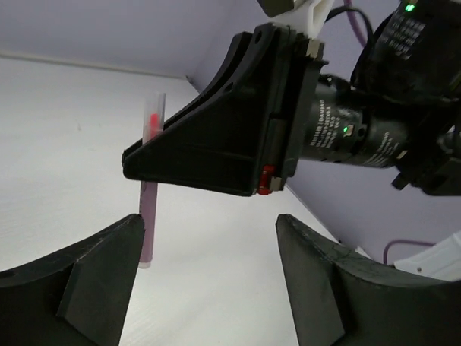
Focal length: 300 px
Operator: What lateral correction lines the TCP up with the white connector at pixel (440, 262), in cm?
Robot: From here, 31.0 cm to the right.
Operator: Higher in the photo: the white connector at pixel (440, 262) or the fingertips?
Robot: In the photo, the fingertips appear higher than the white connector at pixel (440, 262).
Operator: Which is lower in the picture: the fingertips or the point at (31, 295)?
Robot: The point at (31, 295) is lower in the picture.
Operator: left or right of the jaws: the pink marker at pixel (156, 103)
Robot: Confirmed: left.
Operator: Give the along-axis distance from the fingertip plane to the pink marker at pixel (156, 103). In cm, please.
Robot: Approx. 7.4 cm.
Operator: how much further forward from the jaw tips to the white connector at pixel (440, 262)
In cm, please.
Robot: The white connector at pixel (440, 262): 9.2 cm.
